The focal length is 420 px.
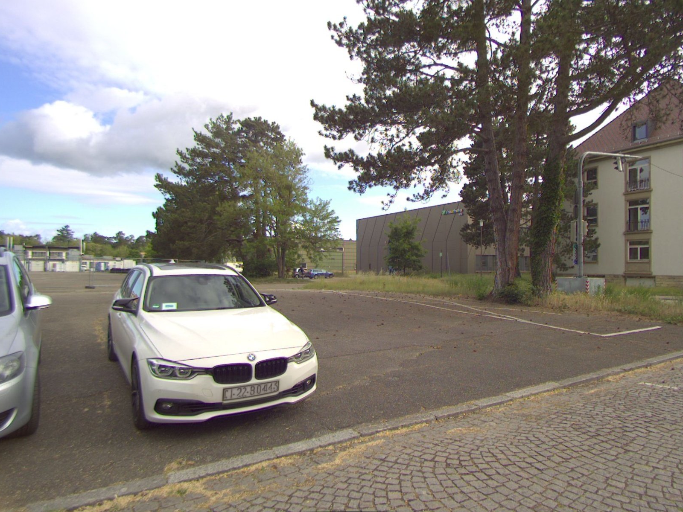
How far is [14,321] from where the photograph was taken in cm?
389

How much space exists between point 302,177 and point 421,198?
2366 cm

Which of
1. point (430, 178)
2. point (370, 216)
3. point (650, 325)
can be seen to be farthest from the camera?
point (370, 216)

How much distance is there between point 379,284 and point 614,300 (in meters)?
12.2

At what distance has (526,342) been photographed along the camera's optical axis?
8.13 metres

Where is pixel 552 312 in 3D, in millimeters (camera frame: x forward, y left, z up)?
(12571, -6407, -1637)

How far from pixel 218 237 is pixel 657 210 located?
4165 cm

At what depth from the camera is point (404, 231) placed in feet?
153

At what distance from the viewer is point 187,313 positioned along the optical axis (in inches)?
183

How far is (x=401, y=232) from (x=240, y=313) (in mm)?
42148

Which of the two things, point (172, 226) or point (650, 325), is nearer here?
point (650, 325)

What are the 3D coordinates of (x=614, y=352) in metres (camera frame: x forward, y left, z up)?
(7.45, -4.93, -1.68)

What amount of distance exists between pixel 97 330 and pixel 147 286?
13.6 ft

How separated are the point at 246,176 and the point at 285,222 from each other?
22.6ft

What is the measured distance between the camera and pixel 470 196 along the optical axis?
40850 millimetres

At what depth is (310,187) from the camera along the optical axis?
48499 mm

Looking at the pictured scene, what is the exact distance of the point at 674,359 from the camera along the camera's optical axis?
7.26 metres

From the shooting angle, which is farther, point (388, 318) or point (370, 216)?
point (370, 216)

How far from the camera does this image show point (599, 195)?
131ft

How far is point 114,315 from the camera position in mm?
5167

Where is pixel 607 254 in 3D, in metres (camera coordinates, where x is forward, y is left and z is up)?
(39.12, -25.17, 0.16)

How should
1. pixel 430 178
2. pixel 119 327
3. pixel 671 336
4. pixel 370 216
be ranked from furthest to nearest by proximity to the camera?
pixel 370 216, pixel 430 178, pixel 671 336, pixel 119 327
